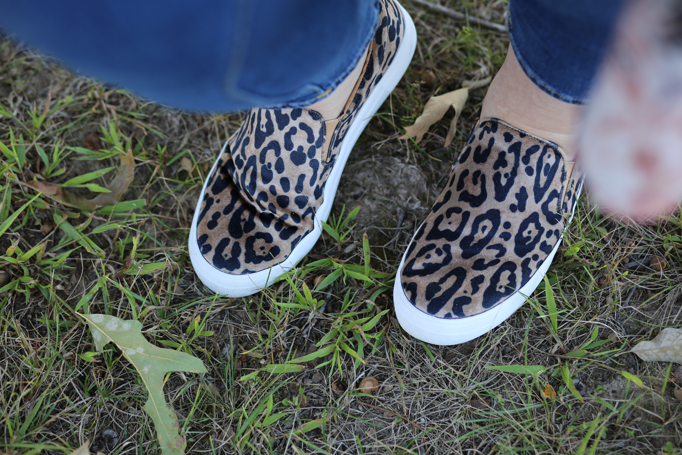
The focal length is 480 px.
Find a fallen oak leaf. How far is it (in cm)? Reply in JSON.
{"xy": [98, 199], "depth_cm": 37.5}
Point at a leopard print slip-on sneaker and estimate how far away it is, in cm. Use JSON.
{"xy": [485, 235], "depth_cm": 31.5}
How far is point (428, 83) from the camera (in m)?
0.41
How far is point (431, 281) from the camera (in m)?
0.31
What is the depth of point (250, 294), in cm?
33.7
